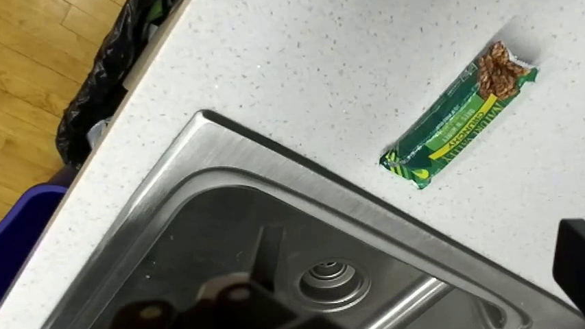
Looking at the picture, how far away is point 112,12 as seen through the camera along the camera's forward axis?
1.22 m

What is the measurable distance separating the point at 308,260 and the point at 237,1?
431 millimetres

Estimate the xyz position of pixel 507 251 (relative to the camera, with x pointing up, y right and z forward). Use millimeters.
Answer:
(-90, 221, 496)

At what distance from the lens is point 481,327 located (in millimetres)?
621

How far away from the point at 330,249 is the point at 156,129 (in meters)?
0.36

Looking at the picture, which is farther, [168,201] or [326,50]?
[168,201]

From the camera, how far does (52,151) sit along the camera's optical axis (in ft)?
4.67

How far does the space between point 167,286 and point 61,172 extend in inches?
20.12

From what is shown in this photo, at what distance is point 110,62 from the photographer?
753 millimetres

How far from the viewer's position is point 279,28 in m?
0.34

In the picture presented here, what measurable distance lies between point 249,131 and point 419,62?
136mm

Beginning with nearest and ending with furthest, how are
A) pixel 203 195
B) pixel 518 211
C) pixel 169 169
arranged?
pixel 169 169, pixel 203 195, pixel 518 211

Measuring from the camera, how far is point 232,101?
1.216 feet

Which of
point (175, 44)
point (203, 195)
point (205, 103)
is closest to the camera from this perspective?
point (175, 44)

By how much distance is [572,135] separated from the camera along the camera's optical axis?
413mm

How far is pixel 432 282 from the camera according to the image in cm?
67.1

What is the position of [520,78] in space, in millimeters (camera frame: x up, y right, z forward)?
(63, 166, 358)

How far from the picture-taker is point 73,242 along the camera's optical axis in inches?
17.30

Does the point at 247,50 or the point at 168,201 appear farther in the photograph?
the point at 168,201

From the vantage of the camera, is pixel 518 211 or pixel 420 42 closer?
pixel 420 42

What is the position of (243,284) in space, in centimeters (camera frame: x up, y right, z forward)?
(-2.8, -1.1, 11.6)

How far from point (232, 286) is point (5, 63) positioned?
1363 millimetres

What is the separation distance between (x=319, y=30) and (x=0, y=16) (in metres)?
1.12
